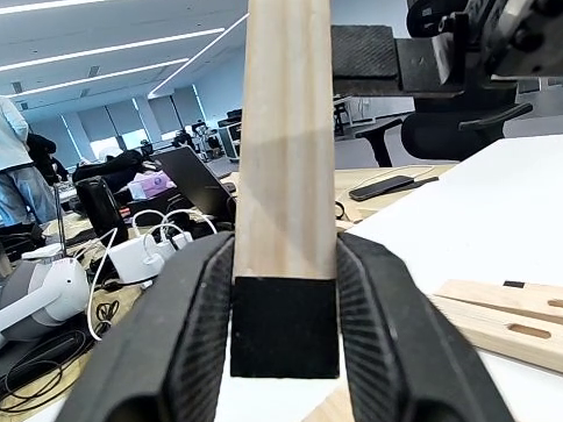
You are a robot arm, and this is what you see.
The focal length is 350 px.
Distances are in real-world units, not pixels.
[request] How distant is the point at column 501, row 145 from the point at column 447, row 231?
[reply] 0.554 m or so.
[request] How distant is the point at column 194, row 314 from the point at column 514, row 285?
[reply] 0.411 m or so.
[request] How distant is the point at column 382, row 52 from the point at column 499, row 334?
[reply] 0.273 m or so.
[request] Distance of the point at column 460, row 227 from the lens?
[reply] 0.564 m from the camera.
